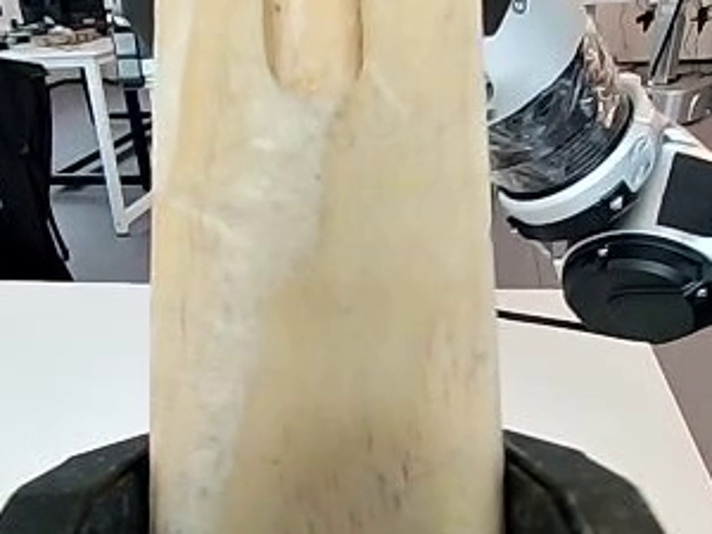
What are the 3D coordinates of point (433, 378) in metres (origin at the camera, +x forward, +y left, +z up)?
(0.075, -0.008, -0.012)

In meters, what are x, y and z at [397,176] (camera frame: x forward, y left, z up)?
(0.080, -0.004, 0.009)

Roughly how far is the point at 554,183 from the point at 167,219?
25.4 centimetres

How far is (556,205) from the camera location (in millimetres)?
320

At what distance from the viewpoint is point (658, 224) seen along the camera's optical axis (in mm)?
324

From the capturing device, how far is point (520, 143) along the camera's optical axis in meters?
0.293

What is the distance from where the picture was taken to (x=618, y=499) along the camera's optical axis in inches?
2.71

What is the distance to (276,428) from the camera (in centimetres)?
7.2

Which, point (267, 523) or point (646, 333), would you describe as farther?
point (646, 333)

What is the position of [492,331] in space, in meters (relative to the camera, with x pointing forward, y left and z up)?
(0.080, -0.015, -0.007)

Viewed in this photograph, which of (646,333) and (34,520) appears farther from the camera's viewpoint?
(646,333)

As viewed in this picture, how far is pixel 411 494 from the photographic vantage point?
71 millimetres

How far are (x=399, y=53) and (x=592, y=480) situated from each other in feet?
0.163

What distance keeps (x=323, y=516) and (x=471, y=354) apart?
0.023 meters

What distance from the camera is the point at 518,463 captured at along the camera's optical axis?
3.03 inches

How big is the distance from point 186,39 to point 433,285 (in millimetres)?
39

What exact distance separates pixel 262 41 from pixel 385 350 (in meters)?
0.036

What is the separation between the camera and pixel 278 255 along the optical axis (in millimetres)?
77

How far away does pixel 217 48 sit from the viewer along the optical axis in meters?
0.083

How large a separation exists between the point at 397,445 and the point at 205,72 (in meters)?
0.045
